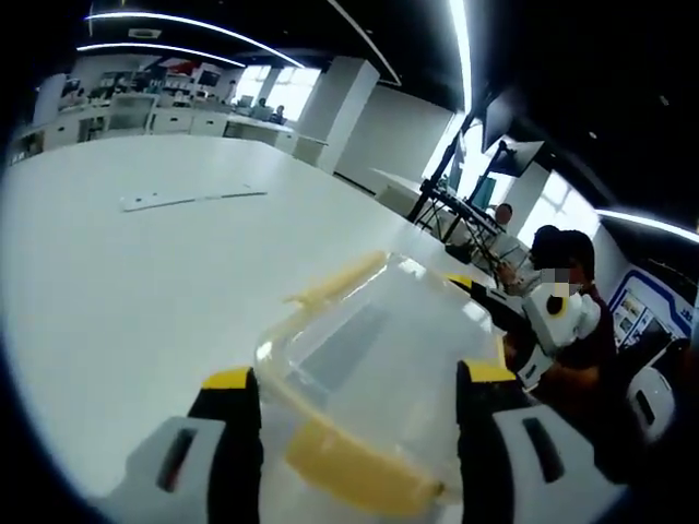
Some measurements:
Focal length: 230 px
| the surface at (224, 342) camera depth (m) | 0.15 |
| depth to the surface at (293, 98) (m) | 4.49 |
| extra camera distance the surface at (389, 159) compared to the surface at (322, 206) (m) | 4.18 |
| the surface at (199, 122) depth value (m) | 1.53 |
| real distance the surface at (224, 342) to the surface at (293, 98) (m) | 6.10 |
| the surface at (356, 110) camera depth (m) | 3.96 |
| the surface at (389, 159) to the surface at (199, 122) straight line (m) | 3.99 |
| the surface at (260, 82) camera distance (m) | 4.61 |
